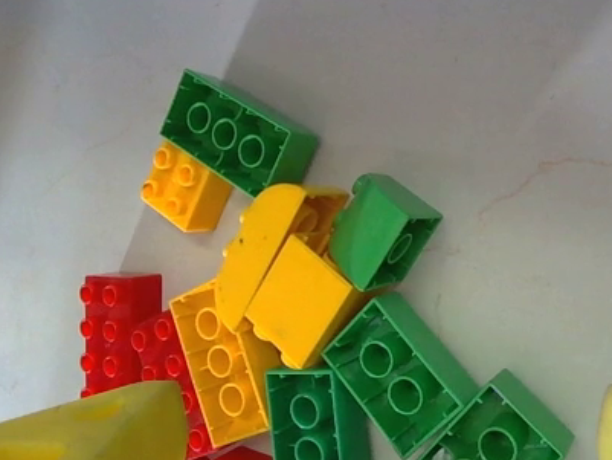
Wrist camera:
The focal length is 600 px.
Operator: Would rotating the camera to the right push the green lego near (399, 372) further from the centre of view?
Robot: no
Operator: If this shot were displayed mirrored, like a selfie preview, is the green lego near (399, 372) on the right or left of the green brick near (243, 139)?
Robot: left
